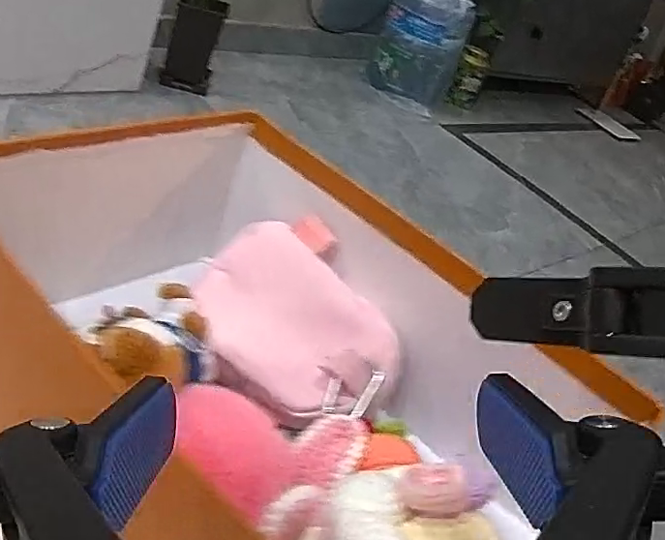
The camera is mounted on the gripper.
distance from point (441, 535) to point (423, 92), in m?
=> 2.08 metres
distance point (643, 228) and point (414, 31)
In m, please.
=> 0.93 metres
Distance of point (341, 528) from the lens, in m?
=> 0.23 metres
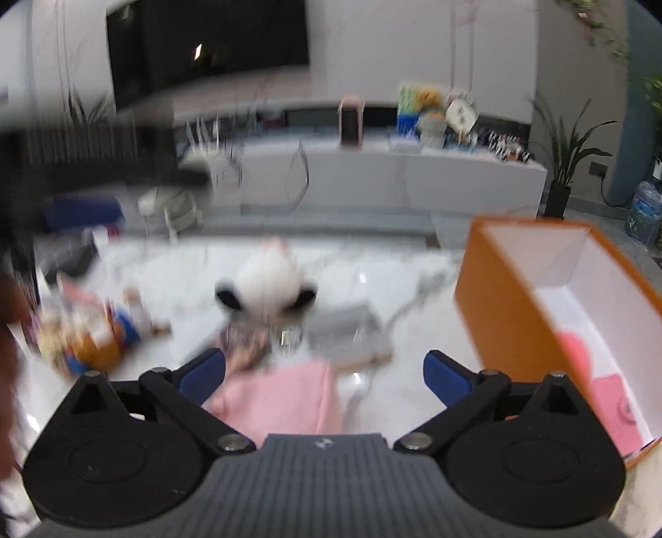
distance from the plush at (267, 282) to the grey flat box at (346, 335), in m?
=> 0.10 metres
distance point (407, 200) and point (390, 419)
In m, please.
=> 1.30 metres
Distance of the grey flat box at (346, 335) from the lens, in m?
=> 0.33 metres
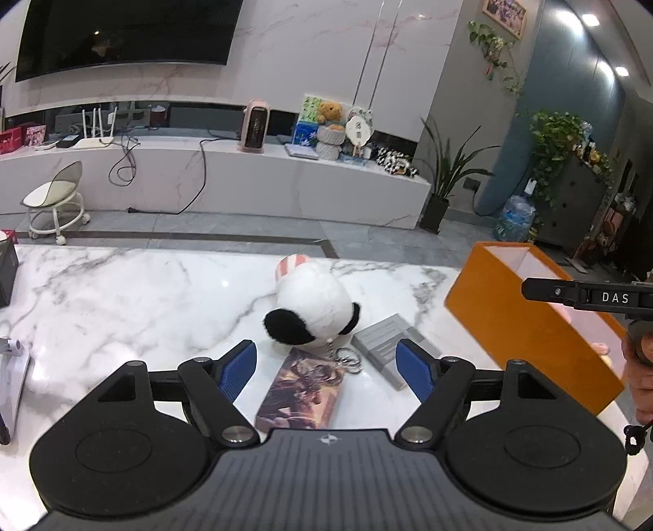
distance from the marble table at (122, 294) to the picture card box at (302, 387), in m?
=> 0.24 metres
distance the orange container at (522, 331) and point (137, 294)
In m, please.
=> 0.48 metres
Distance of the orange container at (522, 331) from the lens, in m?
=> 0.33 metres
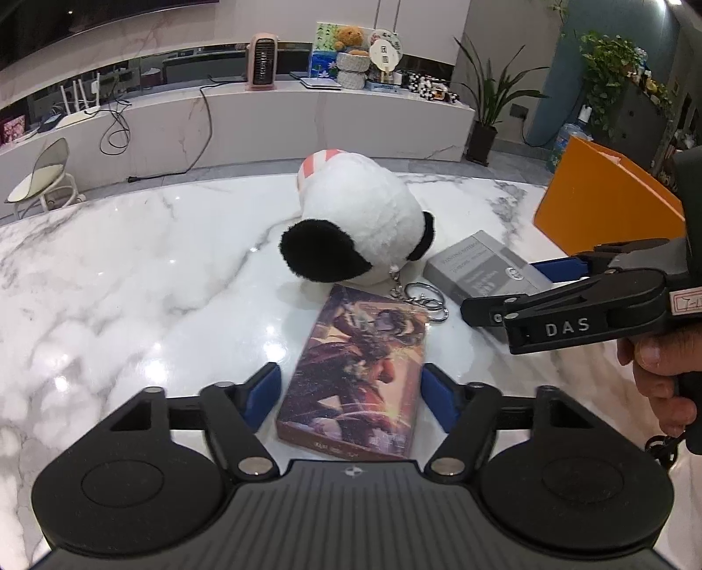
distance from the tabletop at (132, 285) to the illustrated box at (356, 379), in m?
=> 0.17 metres
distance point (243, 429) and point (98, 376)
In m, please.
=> 0.14 metres
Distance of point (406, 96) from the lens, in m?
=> 1.24 metres
